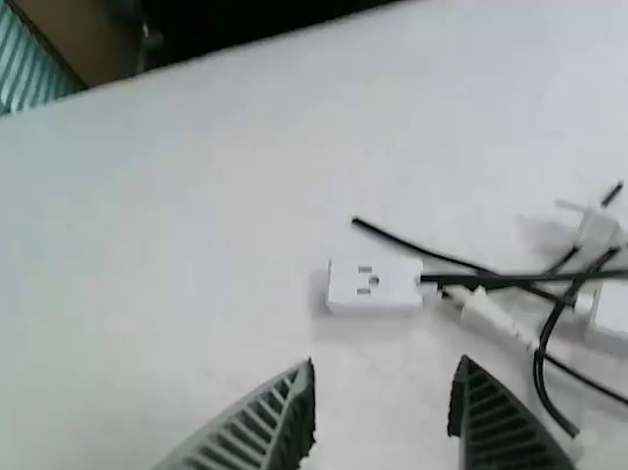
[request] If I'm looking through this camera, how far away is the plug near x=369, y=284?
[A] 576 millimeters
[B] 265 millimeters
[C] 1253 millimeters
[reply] [B] 265 millimeters
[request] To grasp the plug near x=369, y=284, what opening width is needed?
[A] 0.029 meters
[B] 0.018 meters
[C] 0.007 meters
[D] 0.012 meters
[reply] [A] 0.029 meters
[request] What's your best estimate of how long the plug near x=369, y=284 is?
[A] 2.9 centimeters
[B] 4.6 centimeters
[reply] [B] 4.6 centimeters
